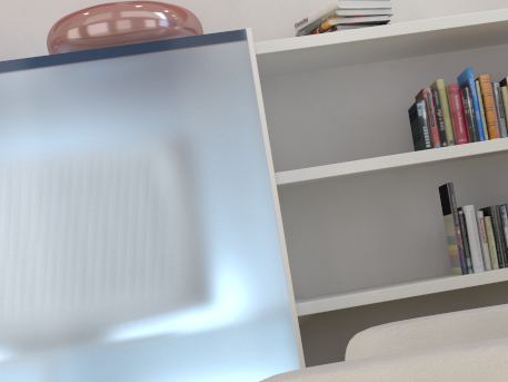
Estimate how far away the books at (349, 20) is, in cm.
374.4
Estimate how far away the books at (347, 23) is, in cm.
372.5
